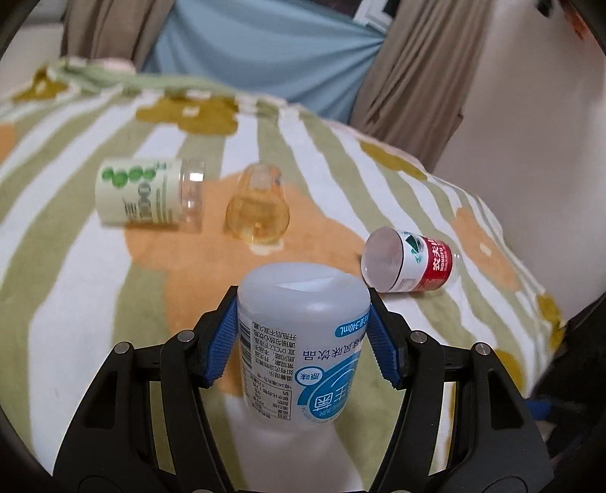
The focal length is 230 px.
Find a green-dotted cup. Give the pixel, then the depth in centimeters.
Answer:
[146,195], 15.3 centimeters

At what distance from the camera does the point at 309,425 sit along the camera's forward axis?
0.097 m

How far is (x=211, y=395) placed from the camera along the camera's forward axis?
106mm

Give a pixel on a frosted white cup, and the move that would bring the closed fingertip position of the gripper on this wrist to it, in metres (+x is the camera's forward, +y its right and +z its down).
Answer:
(303,341), offset (-0.044, 0.000, 0.005)

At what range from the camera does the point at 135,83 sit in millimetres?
437

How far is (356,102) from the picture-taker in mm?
1032

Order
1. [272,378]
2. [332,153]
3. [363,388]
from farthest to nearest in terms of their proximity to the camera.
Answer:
1. [332,153]
2. [363,388]
3. [272,378]

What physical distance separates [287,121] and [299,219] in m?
0.432

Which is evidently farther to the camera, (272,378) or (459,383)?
(272,378)

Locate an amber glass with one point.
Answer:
(260, 207)

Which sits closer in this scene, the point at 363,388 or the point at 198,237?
the point at 363,388

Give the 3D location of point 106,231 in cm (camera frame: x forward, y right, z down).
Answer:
(15.7, -17.7, -0.8)

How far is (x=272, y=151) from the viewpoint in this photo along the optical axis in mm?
463

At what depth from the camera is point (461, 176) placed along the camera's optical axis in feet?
3.525

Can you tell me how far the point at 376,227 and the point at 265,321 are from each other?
29.6cm

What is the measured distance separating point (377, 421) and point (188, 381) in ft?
0.430

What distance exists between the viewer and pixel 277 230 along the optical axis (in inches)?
8.78

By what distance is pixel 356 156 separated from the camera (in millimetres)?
552

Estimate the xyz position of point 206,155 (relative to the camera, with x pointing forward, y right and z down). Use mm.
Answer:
(352, -162, -141)

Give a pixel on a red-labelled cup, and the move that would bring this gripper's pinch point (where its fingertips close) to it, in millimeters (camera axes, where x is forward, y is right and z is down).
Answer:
(411, 262), offset (63, 97, -15)
